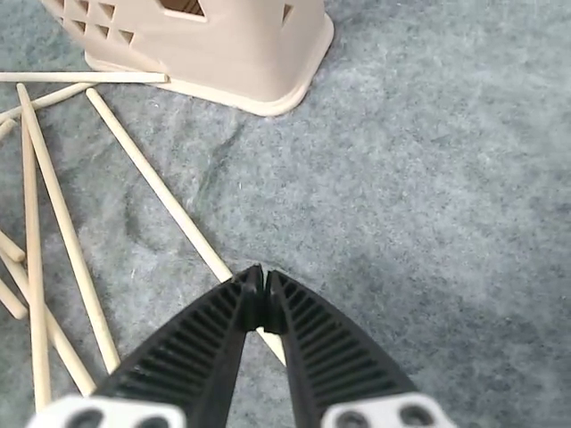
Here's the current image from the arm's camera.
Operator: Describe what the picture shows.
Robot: A black ribbed gripper reaches over a mottled grey surface where thin, pale wooden sticks lie scattered near a beige container with cut-out holes.
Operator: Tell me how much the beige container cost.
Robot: I can't tell its price from the photo.
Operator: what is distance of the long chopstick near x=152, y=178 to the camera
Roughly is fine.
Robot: 20 cm
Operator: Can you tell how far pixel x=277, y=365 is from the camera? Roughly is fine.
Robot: 16 cm
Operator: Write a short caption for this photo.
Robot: Gripper over scattered wooden sticks
